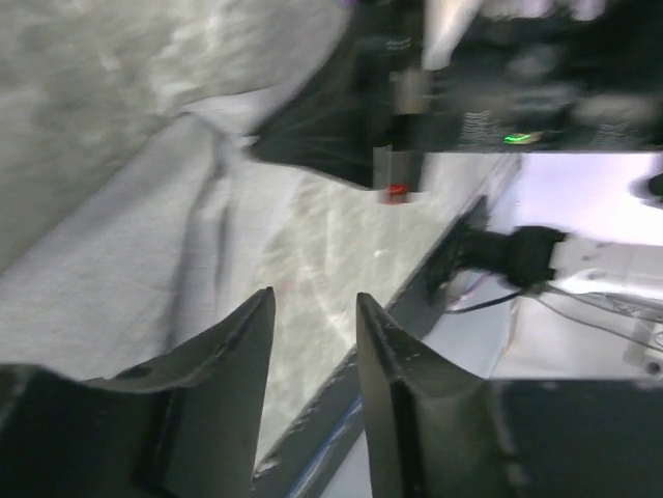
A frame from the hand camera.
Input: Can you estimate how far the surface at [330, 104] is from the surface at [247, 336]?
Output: Around 11.6 cm
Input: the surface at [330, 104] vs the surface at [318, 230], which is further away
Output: The surface at [318, 230]
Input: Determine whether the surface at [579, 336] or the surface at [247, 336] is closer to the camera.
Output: The surface at [247, 336]
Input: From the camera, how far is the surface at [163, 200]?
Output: Around 22.3 cm
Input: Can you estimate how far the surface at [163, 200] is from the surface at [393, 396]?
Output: Around 19.8 cm
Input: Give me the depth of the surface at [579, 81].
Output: Around 16.0 cm
